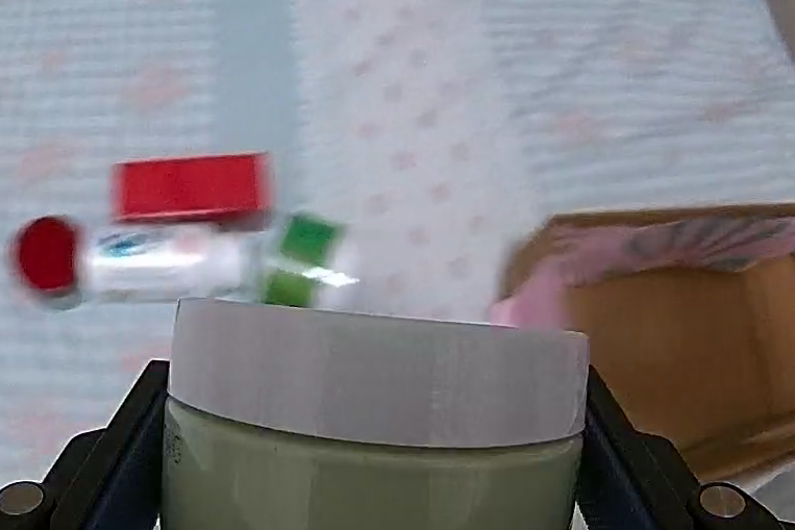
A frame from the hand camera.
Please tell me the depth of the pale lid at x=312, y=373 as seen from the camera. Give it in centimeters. About 7.5 centimeters.
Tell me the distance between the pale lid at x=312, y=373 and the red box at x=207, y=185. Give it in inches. About 14.0 inches.
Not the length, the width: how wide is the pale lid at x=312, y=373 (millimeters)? About 15 millimeters.
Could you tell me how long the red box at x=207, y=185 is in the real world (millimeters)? About 105 millimeters.
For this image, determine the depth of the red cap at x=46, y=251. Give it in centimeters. About 38.2 centimeters.
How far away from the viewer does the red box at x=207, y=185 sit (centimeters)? About 41.3 centimeters.
